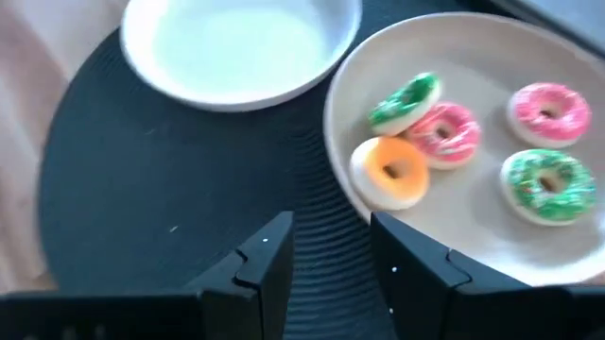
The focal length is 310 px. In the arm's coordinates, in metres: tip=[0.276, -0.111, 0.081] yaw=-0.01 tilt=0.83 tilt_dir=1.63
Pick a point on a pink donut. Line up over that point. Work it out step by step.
Pink donut: pixel (444, 135)
Going straight down, the gripper lands at: (334, 265)
Offset right in the picture ~ 0.077 m
Offset up in the picture ~ 0.083 m
Picture right, in the arm's axes = (cos(yaw), sin(yaw)) = (cos(-0.01), sin(-0.01)) = (1.000, -0.010)
Picture up, in the arm's axes = (-sin(yaw), cos(yaw)) = (0.010, 1.000)
Move = offset right * picture right + offset up * picture up = 0.077 * (1.000, -0.010) + 0.083 * (0.010, 1.000) = (0.078, 0.082) m
New position = tip + move = (0.276, -0.111) + (0.078, 0.082) = (0.354, -0.029) m
Distance to move = sqrt(0.078**2 + 0.082**2) = 0.113 m
Lined up before moving (within 0.02 m)? 0.113 >= 0.02, so no
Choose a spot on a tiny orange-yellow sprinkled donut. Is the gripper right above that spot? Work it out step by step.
Tiny orange-yellow sprinkled donut: pixel (389, 169)
Going straight down, the gripper lands at: (334, 265)
Offset right in the picture ~ 0.036 m
Offset up in the picture ~ 0.055 m
Picture right, in the arm's axes = (cos(yaw), sin(yaw)) = (cos(-0.01), sin(-0.01)) = (1.000, -0.010)
Picture up, in the arm's axes = (-sin(yaw), cos(yaw)) = (0.010, 1.000)
Move = offset right * picture right + offset up * picture up = 0.036 * (1.000, -0.010) + 0.055 * (0.010, 1.000) = (0.037, 0.055) m
New position = tip + move = (0.276, -0.111) + (0.037, 0.055) = (0.313, -0.056) m
Distance to move = sqrt(0.037**2 + 0.055**2) = 0.066 m
Lined up (within 0.02 m)? 0.066 >= 0.02, so no
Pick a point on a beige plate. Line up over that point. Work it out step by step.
Beige plate: pixel (490, 55)
Going straight down, the gripper lands at: (334, 265)
Offset right in the picture ~ 0.126 m
Offset up in the picture ~ 0.154 m
Picture right, in the arm's axes = (cos(yaw), sin(yaw)) = (cos(-0.01), sin(-0.01)) = (1.000, -0.010)
Picture up, in the arm's axes = (-sin(yaw), cos(yaw)) = (0.010, 1.000)
Move = offset right * picture right + offset up * picture up = 0.126 * (1.000, -0.010) + 0.154 * (0.010, 1.000) = (0.128, 0.153) m
New position = tip + move = (0.276, -0.111) + (0.128, 0.153) = (0.404, 0.042) m
Distance to move = sqrt(0.128**2 + 0.153**2) = 0.199 m
Lined up before moving (within 0.02 m)? 0.199 >= 0.02, so no
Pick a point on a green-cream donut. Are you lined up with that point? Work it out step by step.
Green-cream donut: pixel (558, 204)
Going straight down, the gripper lands at: (334, 265)
Offset right in the picture ~ 0.130 m
Offset up in the picture ~ 0.029 m
Picture right, in the arm's axes = (cos(yaw), sin(yaw)) = (cos(-0.01), sin(-0.01)) = (1.000, -0.010)
Picture up, in the arm's axes = (-sin(yaw), cos(yaw)) = (0.010, 1.000)
Move = offset right * picture right + offset up * picture up = 0.130 * (1.000, -0.010) + 0.029 * (0.010, 1.000) = (0.130, 0.028) m
New position = tip + move = (0.276, -0.111) + (0.130, 0.028) = (0.406, -0.083) m
Distance to move = sqrt(0.130**2 + 0.028**2) = 0.133 m
Lined up (within 0.02 m)? 0.133 >= 0.02, so no
